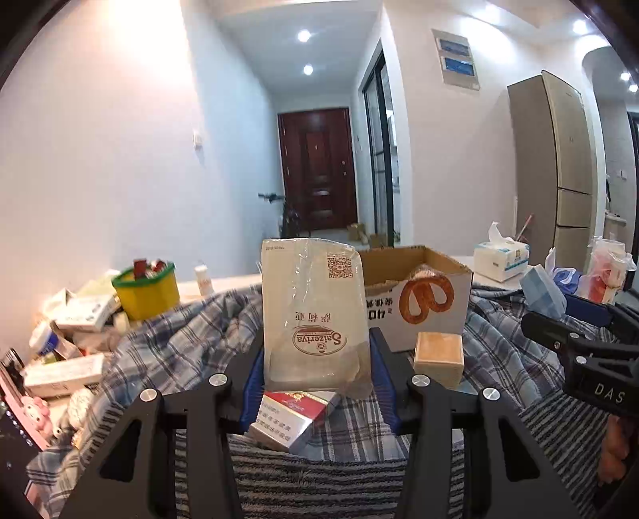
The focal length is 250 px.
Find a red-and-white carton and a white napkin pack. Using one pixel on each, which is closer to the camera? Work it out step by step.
Red-and-white carton: at (293, 415), depth ≈ 17.9 cm
White napkin pack: at (316, 315), depth ≈ 10.7 cm
Comparison: 10.7 < 17.9
Closer to the camera: white napkin pack
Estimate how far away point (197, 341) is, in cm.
29.7
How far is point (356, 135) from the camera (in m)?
3.374
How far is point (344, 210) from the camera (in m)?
4.126
